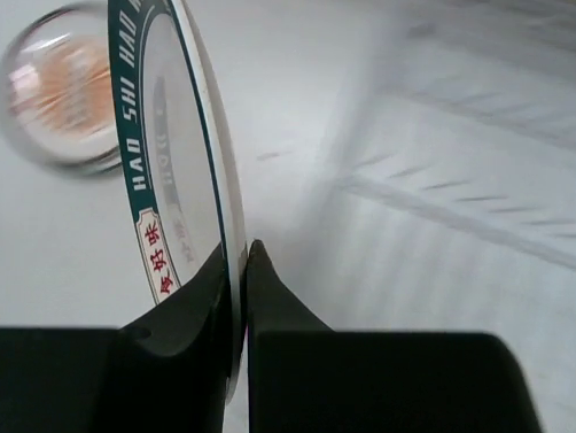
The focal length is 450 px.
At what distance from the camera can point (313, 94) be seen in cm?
47.2

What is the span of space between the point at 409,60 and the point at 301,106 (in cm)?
12.1

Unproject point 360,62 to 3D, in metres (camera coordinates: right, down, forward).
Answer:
(0.076, -0.162, 0.472)

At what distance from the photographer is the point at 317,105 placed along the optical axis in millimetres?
471

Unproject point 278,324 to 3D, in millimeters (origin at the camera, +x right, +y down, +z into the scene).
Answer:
(-2, 19, 81)

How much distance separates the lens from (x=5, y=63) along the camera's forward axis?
0.51 meters

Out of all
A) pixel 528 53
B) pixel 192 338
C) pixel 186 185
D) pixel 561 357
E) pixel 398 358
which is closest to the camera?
pixel 398 358

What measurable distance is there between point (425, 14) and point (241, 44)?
0.20 metres

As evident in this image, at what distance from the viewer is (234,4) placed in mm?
491

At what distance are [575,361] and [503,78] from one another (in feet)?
0.90

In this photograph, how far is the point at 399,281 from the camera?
17.44 inches

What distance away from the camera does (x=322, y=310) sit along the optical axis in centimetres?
44.6

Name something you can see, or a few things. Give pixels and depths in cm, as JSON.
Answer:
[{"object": "dark-rimmed plate", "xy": [169, 137], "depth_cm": 21.8}]

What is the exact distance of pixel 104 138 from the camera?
1.589ft

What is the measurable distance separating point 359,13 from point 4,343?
1.671ft

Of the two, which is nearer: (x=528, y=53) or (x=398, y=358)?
(x=398, y=358)

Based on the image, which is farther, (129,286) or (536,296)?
(129,286)

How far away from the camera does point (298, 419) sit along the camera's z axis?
0.102ft
